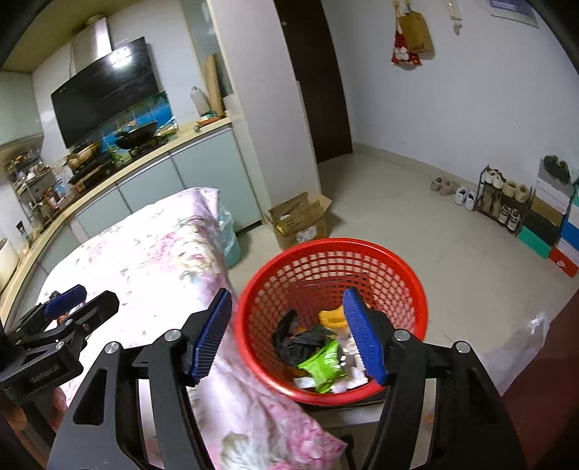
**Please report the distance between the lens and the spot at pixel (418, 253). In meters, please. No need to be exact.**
1.03 m

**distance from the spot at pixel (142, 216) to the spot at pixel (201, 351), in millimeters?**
561 mm

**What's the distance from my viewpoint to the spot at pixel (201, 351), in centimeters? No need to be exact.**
7 cm

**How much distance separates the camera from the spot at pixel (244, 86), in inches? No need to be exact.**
32 in

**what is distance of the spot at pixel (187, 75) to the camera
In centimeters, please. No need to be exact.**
122 cm

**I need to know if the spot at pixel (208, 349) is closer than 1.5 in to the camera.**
no

